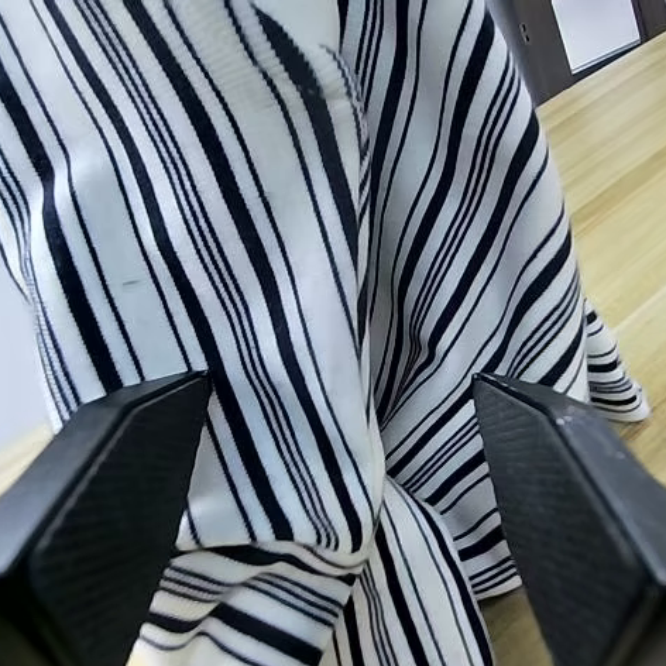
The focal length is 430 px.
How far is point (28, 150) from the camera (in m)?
0.091
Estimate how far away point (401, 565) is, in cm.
11.0
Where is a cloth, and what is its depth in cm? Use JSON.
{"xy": [294, 198], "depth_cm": 9.4}
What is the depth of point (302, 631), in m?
0.102
